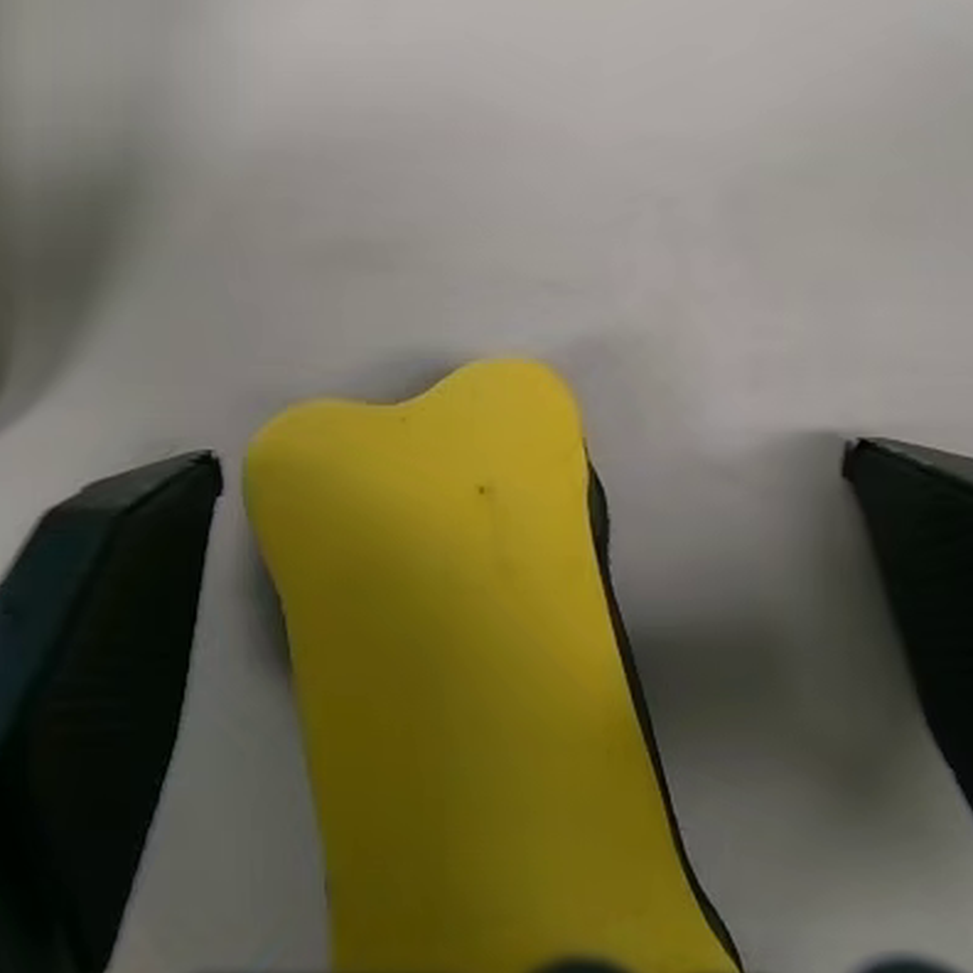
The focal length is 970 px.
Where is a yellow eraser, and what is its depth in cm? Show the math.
Position in the image: (470, 672)
Opposite edges: (305, 743), (633, 666)
Size in the image = √((633 − 305)² + (743 − 666)²) = 337 px
True size ≈ 3.1 cm
Depth = focal length × true size ÷ size in the image = 970 × 3.1 ÷ 337 = 8.9 cm
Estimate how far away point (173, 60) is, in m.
0.107
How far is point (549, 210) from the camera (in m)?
0.110
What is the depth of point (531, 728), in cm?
8.7
